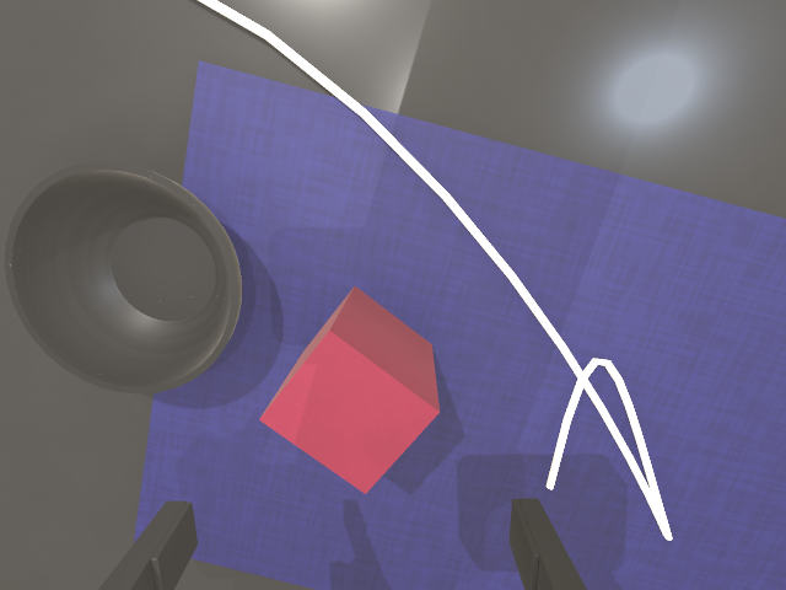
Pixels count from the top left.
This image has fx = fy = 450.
What about the block @ column 357, row 392, within 90mm of the jaw tips? (yes/no)
Yes
Please tell me how far I should go up or down in the gripper's own frame to center on the spot at column 200, row 161. Answer in a sentence.
In the wrist view, the vertical jog that puts the tool tip in line with the spot at column 200, row 161 is 88mm up.
Horizontally speaking, is the spot at column 200, row 161 right of the tool tip? (yes/no)
No
Gripper-frame vertical error to the spot at column 229, row 575? Answer in a sentence.
According to the wrist camera, the spot at column 229, row 575 sits relative to the claw's center line at 135mm down.
In the gripper's frame of reference, is the spot at column 240, row 33 up or down from the jaws' axis, and how much? Answer in a sentence.
The end-effector-frame vertical offset from the gripper line to the spot at column 240, row 33 comes out to 138mm up.
How far is the spot at column 229, row 575 laterally from where the fingertips are? Answer in a sentence.
Lining my fingers up with the spot at column 229, row 575 takes a sideways move of 82mm to the left.
Let me know the depth of the spot at column 240, row 33. Answer in a sentence.
From the lens, the spot at column 240, row 33 is about 185mm away.
